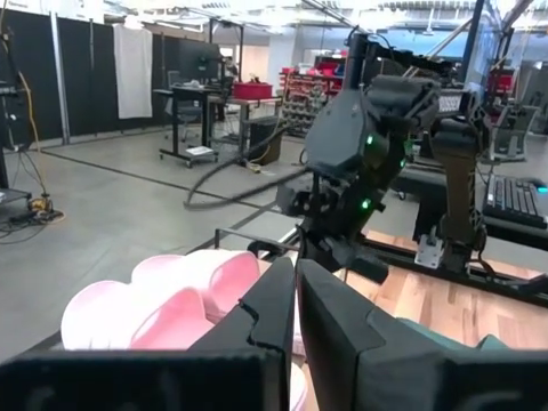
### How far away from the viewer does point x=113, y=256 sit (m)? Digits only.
2.73

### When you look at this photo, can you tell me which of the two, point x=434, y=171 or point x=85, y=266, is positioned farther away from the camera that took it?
point x=85, y=266

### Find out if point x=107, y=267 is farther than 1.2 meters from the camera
Yes.

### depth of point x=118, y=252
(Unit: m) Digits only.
2.79

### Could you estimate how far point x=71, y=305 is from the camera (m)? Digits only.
0.36

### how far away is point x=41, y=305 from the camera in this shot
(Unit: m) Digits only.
2.14

